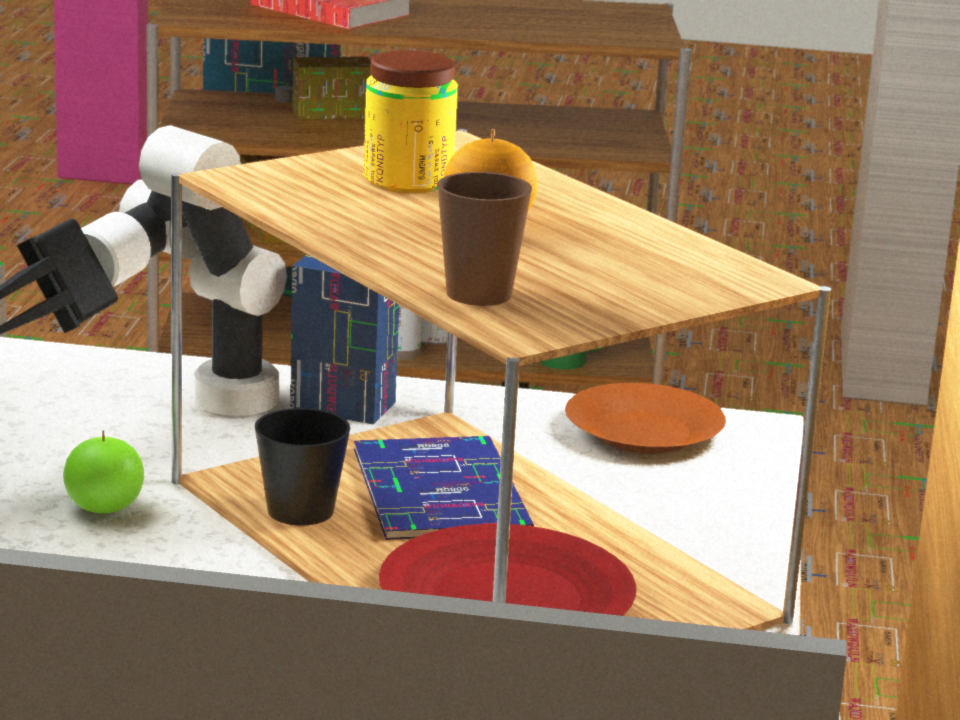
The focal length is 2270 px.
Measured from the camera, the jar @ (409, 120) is 6.3 ft away.
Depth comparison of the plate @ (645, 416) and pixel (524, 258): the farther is the plate @ (645, 416).
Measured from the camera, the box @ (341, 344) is 7.2 ft away.
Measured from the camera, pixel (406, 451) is 7.0 ft away.
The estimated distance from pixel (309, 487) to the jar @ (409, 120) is 1.1 ft.
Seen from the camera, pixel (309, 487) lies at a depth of 6.4 ft.
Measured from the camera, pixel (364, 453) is 6.9 ft away.
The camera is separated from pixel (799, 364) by 13.7 ft.
